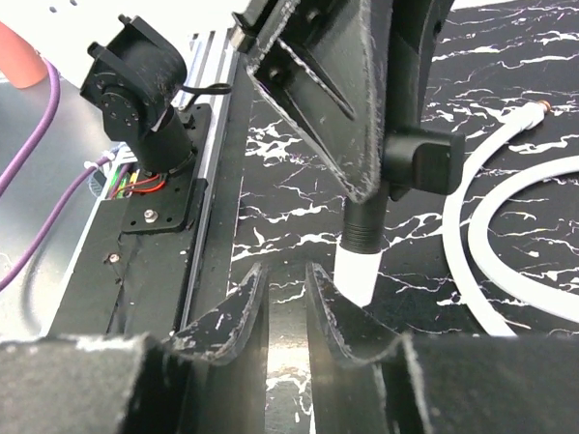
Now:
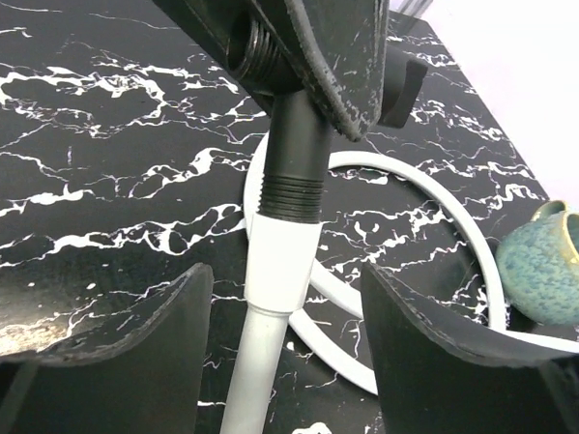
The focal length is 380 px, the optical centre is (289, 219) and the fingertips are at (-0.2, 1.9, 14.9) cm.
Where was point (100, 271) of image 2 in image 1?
[324, 257]
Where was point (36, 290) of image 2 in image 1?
[287, 265]
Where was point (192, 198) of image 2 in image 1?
[399, 210]
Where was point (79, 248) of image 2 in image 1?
[315, 243]
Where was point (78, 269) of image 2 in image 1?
[312, 255]
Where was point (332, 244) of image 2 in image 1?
[544, 250]
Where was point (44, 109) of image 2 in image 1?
[305, 158]
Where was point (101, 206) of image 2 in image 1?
[331, 216]
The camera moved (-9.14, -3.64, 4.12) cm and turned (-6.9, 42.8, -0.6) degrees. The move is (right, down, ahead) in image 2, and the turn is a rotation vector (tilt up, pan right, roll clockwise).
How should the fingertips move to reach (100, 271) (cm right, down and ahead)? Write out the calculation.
Match in image 1: (324, 257)
Lens distortion: small
Corrected for the turn = (324, 257) rotated by (6.9, -42.8, 0.6) degrees = (-3, 211)
Disparity in x = -3 - 100 = -103 px
Pixels from centre = -3 - 289 = -292 px
Depth = (focal length * move right - pixels from centre * move ahead) / disparity = (380 * (-9.14) - (-292) * 4.12) / (-103) = (-3473.2 - (-1203.04)) / (-103) = -2270.16 / (-103) = 22.0 cm
Right of the camera = (x - centre x) * depth / focal length = (100 - 289) * 22.0 / 380 = -10.9 cm
Down from the camera = (y - centre y) * depth / focal length = (271 - 219) * 22.0 / 380 = 3.0 cm
Offset = (right, down, depth) - fingertips = (-10.9, 3.0, 22.0) - (-0.2, 1.9, 14.9) = (-10.7, 1.1, 7.1) cm
Between the fingers? no
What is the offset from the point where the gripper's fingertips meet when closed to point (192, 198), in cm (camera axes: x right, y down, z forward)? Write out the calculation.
Match in image 1: (399, 210)
Lens distortion: small
Corrected for the turn = (399, 210) rotated by (6.9, -42.8, 0.6) degrees = (98, 159)
Disparity in x = 98 - 192 = -94 px
Pixels from centre = 98 - 289 = -191 px
Depth = (focal length * move right - pixels from centre * move ahead) / disparity = (380 * (-9.14) - (-191) * 4.12) / (-94) = (-3473.2 - (-786.92)) / (-94) = -2686.28 / (-94) = 28.6 cm
Right of the camera = (x - centre x) * depth / focal length = (192 - 289) * 28.6 / 380 = -7.3 cm
Down from the camera = (y - centre y) * depth / focal length = (198 - 219) * 28.6 / 380 = -1.6 cm
Offset = (right, down, depth) - fingertips = (-7.3, -1.6, 28.6) - (-0.2, 1.9, 14.9) = (-7.1, -3.5, 13.7) cm
Between the fingers? no
